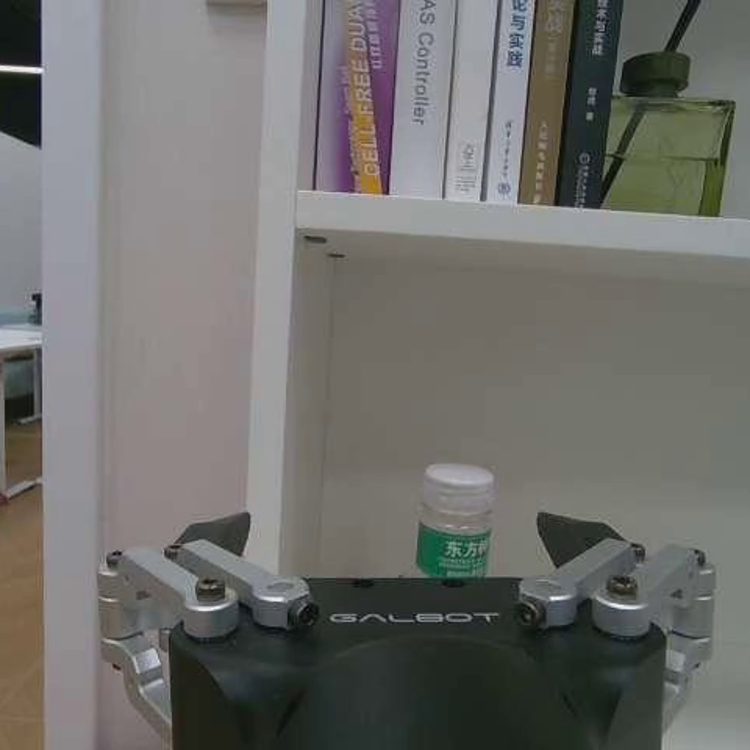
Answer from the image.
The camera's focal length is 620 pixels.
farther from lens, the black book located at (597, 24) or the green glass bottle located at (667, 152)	The green glass bottle
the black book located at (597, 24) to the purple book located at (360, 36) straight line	5.0 in
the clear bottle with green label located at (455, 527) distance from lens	13.0 in
